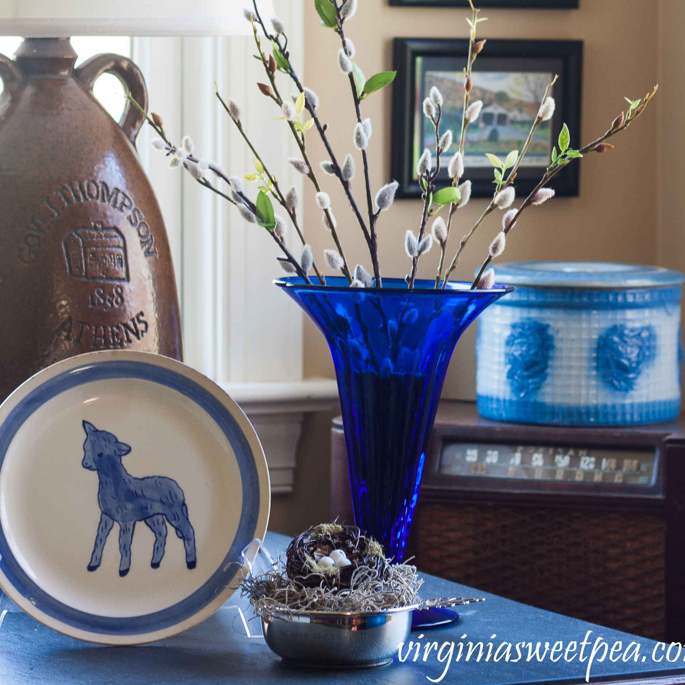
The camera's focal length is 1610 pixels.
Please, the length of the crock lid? The actual length of the crock lid is close to 0.18 meters.
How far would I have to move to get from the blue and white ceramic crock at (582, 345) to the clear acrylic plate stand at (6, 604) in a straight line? Taking depth into account, the blue and white ceramic crock at (582, 345) and the clear acrylic plate stand at (6, 604) are 0.62 meters apart.
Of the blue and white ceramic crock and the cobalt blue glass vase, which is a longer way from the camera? Between the blue and white ceramic crock and the cobalt blue glass vase, the object deeper in the scene is the blue and white ceramic crock.
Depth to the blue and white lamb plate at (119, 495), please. The range from the camera to the blue and white lamb plate at (119, 495) is 1.16 meters.
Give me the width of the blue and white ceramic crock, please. To fit around the blue and white ceramic crock, the fingers should spread 0.20 meters.
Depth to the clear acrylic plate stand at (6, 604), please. The clear acrylic plate stand at (6, 604) is at a depth of 1.21 meters.
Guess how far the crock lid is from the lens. The estimated depth of the crock lid from the camera is 1.55 meters.
